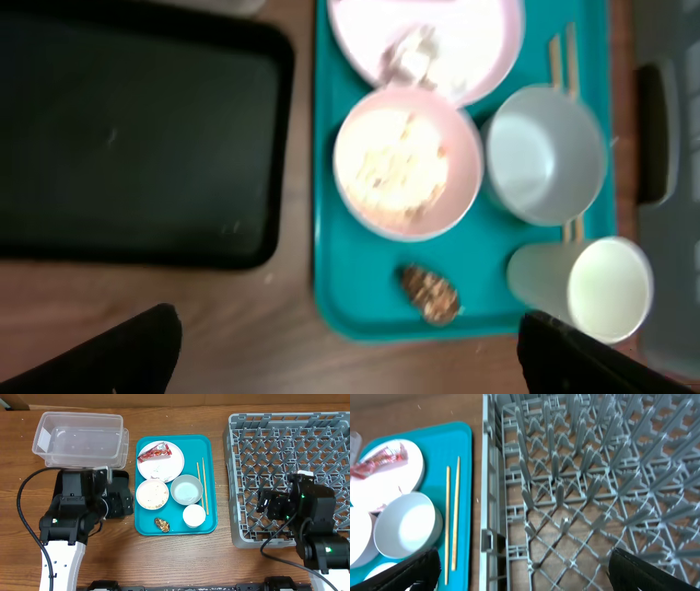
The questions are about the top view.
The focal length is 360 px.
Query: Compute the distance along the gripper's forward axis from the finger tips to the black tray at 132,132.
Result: That'd be 195 mm.
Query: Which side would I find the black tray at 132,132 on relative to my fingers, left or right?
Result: For the black tray at 132,132, it's left.
